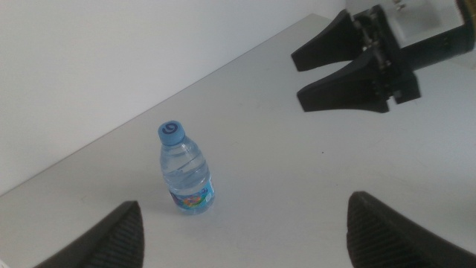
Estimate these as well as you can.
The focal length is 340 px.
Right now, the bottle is 0.34 m from the gripper tips.
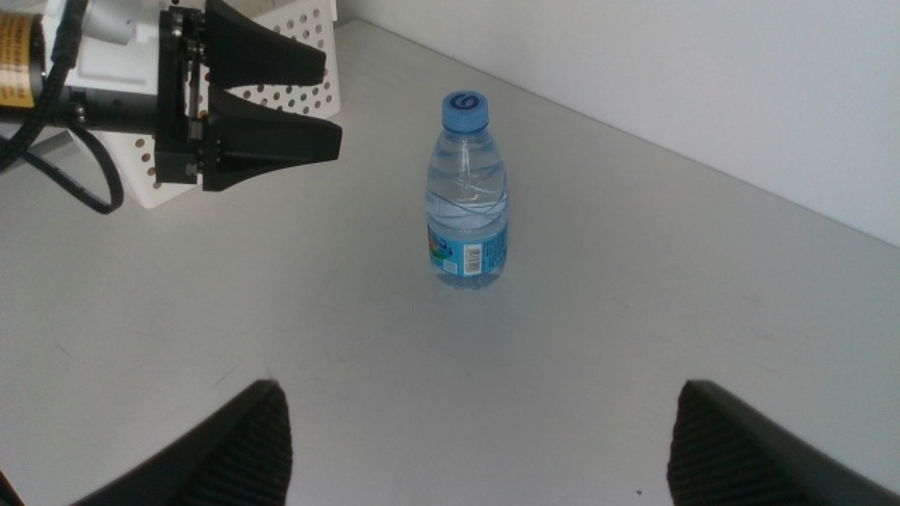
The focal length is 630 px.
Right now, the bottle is 0.33 m from the gripper tips.
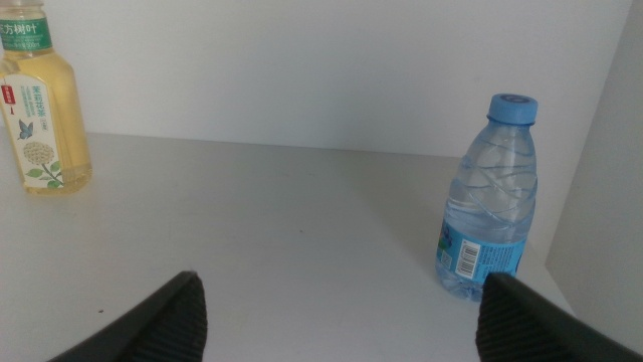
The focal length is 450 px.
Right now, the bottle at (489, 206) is 0.25 m from the gripper tips.
